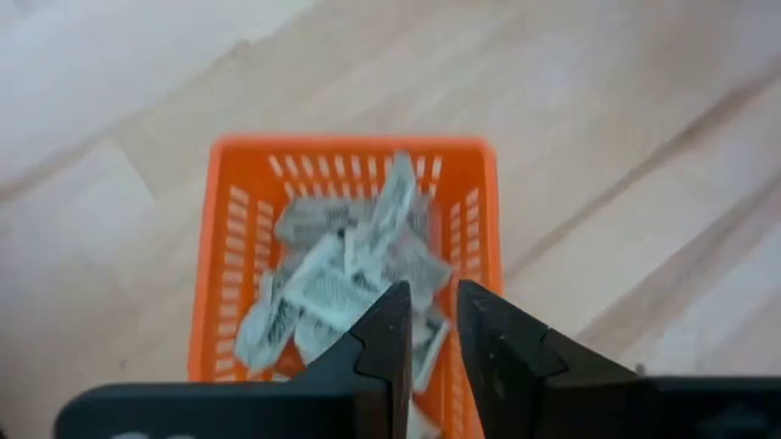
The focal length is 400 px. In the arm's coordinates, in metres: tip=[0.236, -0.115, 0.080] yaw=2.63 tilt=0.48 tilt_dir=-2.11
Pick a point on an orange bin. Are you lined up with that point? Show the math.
Orange bin: at (216, 250)
Going straight down, the gripper lands at: (411, 284)
Offset right in the picture ≈ -0.080 m
Offset up in the picture ≈ 0.015 m
Picture right, in the arm's axes = (cos(yaw), sin(yaw)) = (cos(2.63), sin(2.63)) = (-0.872, 0.490)
Picture up, in the arm's axes = (-sin(yaw), cos(yaw)) = (-0.490, -0.872)
Move = offset right · picture right + offset up · picture up = -0.080 · (-0.872, 0.490) + 0.015 · (-0.490, -0.872) = (0.062, -0.052) m
New position = tip + move = (0.236, -0.115) + (0.062, -0.052) = (0.298, -0.167) m
Distance to move = √(0.062² + (-0.052)²) = 0.081 m
Lined up (within 0.02 m)? 0.081 ≥ 0.02, so no
